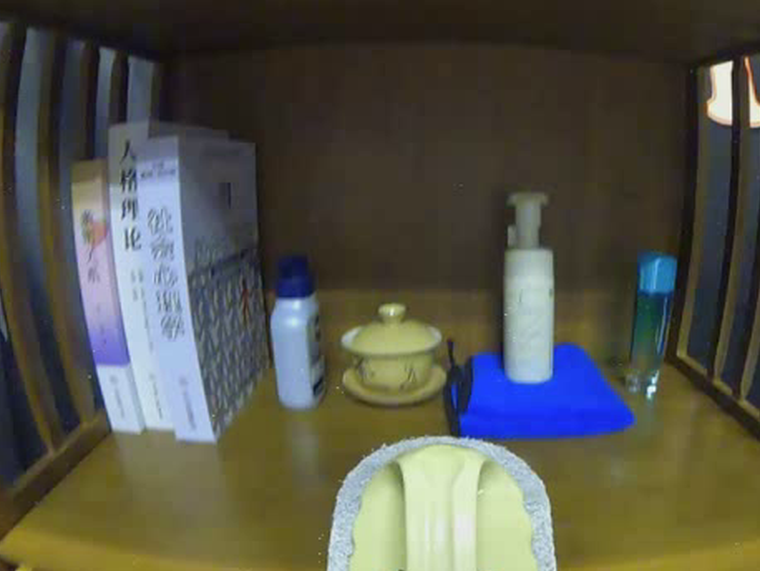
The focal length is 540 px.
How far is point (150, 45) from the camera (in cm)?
35.3
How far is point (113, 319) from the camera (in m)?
0.35
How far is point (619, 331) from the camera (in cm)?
55.7
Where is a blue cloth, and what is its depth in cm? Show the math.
Position in the image: (568, 405)
Endpoints: (470, 393), (615, 388)
Apparent span = sqrt((615 - 470)^2 + (393 - 388)^2) = 145 px
Actual span: about 12.1 cm
Distance = focal length * actual span / apparent span = 540 * 12.1 / 145 = 45.1 cm
